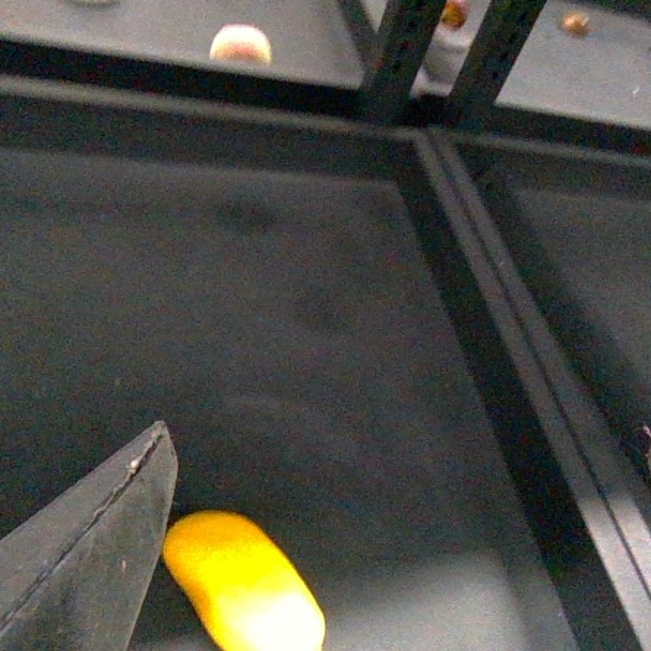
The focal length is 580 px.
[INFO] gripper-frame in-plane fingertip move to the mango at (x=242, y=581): Left: 3.0 in, down: 9.8 in
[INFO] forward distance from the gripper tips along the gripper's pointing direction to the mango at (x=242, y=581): 5.7 in
